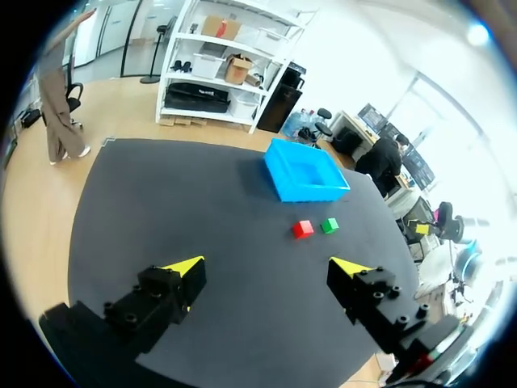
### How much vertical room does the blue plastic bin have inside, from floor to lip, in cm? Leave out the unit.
6.5

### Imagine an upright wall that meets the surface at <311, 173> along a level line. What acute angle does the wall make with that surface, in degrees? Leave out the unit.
88

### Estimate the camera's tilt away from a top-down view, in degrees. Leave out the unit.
46

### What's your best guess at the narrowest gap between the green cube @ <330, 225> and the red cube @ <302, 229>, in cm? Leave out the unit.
6.4

